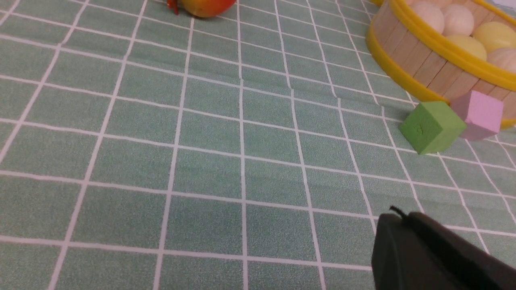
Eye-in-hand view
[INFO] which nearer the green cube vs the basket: the green cube
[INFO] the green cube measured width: 49 millimetres
